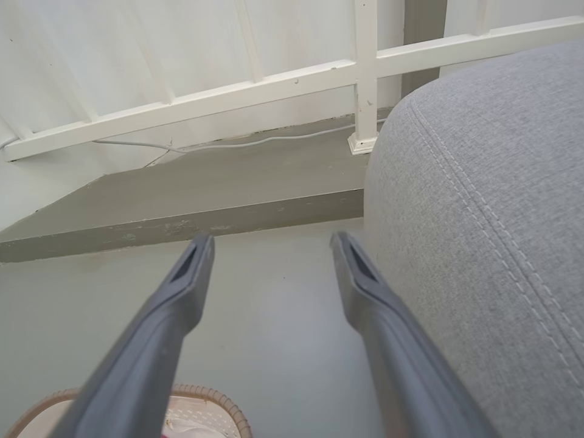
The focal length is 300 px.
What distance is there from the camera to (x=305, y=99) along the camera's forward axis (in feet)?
2.607

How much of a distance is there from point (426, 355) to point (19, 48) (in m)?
0.936

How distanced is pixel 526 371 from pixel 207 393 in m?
0.263

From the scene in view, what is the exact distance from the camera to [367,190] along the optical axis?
0.346 metres

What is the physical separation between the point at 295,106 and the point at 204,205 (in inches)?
15.25

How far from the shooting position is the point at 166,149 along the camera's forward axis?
33.66 inches

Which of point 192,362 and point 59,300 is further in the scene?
point 59,300

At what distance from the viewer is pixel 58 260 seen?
2.270 ft

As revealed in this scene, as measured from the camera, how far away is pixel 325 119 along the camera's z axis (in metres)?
0.819

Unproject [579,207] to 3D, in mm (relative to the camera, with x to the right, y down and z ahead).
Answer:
(125, -5, 137)

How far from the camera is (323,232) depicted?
60.7 centimetres

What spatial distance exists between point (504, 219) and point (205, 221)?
1.813 feet

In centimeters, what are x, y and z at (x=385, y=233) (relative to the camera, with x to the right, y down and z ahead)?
(7.8, 1.2, 25.7)

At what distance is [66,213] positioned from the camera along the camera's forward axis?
711 mm

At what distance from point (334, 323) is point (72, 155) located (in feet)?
2.651

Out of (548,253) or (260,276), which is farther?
(260,276)

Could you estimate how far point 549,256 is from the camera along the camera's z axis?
133mm

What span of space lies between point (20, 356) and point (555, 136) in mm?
803

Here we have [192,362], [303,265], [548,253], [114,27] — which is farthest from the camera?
[114,27]

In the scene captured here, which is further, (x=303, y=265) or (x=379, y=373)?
(x=303, y=265)

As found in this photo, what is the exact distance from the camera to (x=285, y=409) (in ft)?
1.263

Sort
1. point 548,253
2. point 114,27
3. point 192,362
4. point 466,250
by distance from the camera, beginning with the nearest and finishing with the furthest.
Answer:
point 548,253, point 466,250, point 192,362, point 114,27

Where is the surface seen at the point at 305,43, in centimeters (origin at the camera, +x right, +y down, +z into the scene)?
(3.3, -43.8, 74.0)
